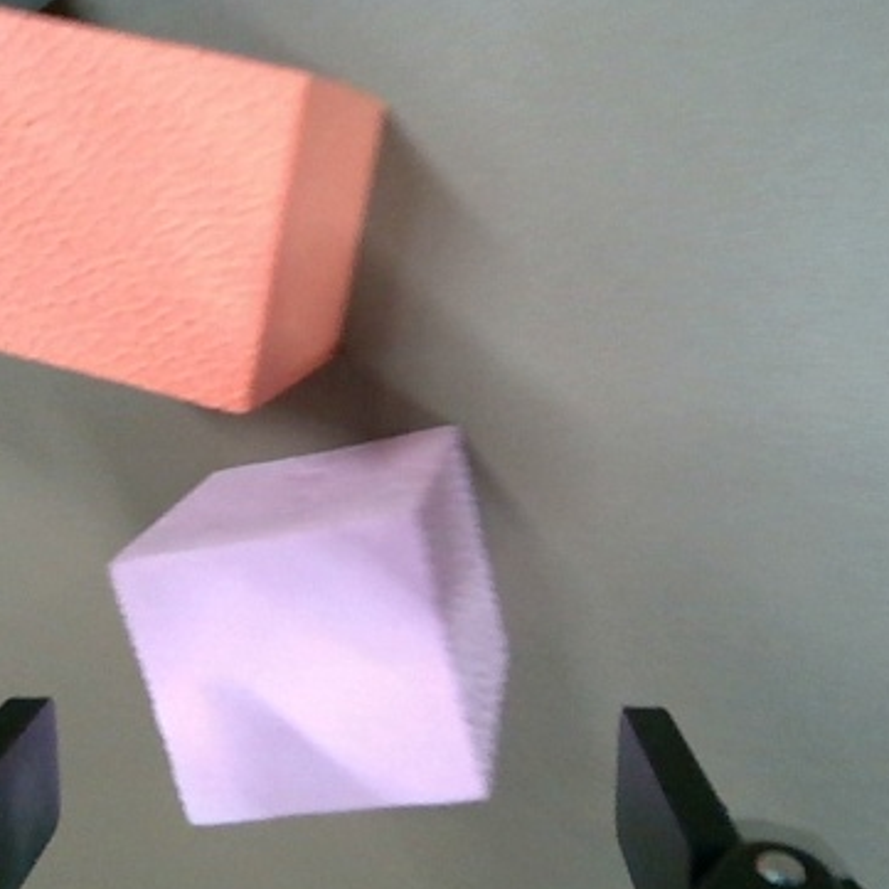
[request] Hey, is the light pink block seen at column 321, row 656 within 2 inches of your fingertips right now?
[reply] yes
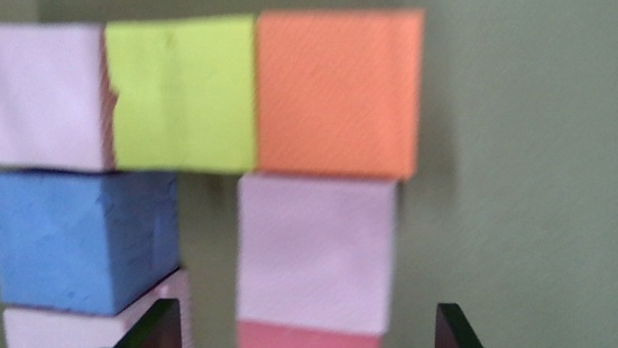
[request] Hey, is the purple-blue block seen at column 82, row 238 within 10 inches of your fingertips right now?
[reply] yes
